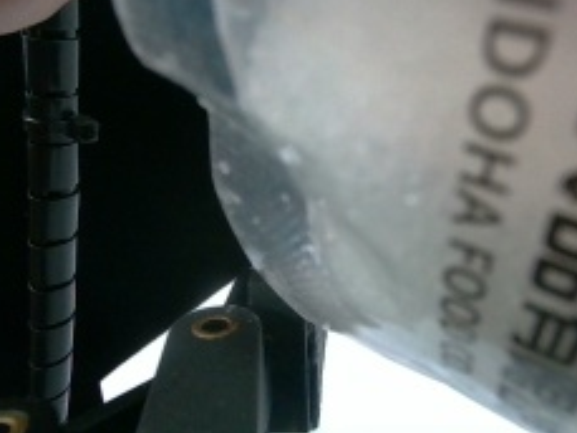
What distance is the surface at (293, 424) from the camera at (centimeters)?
9.0 cm

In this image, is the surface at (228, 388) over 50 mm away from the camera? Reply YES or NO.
YES

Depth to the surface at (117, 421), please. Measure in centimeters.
7.7 cm

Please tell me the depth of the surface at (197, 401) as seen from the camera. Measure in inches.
2.8 in

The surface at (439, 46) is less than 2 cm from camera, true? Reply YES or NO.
NO

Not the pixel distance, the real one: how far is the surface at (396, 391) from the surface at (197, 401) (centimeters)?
23.2 cm

